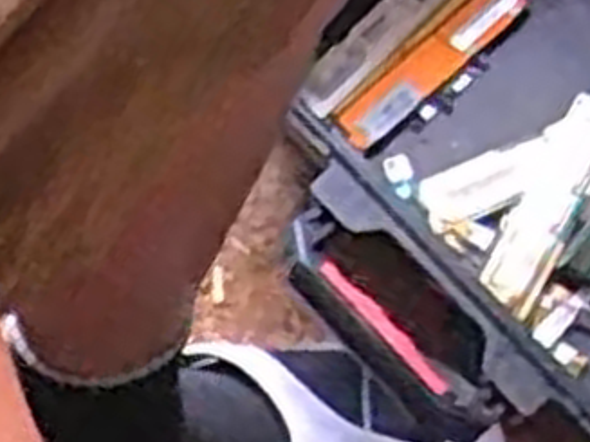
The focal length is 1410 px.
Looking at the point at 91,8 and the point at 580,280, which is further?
the point at 580,280

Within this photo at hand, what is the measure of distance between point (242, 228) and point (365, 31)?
133 mm

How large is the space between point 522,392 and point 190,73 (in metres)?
0.35

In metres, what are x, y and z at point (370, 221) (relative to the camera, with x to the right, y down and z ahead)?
(0.037, 0.000, 0.695)

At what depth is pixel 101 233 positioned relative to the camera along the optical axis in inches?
16.60

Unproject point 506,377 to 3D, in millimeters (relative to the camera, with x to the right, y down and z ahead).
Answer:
(104, 77, 690)

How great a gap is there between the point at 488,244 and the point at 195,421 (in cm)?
19.2

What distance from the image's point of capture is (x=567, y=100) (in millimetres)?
799

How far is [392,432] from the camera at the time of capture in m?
0.72

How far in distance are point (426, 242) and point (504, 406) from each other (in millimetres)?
89

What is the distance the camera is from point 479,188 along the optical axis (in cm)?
79.1

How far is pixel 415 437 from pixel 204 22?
395 mm

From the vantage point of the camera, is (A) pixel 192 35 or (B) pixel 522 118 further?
(B) pixel 522 118

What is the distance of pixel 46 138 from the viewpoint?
0.39 metres

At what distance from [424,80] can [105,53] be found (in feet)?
1.48

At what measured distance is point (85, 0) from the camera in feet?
1.18

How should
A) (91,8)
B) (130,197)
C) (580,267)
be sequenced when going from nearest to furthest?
1. (91,8)
2. (130,197)
3. (580,267)

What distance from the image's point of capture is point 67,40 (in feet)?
1.22

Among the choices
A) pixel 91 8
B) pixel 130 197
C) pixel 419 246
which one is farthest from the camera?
pixel 419 246

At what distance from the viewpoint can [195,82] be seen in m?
0.39

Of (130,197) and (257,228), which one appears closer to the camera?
(130,197)

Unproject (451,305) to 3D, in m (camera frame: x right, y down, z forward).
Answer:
(0.077, 0.042, 0.693)

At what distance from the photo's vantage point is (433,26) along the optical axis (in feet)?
2.67
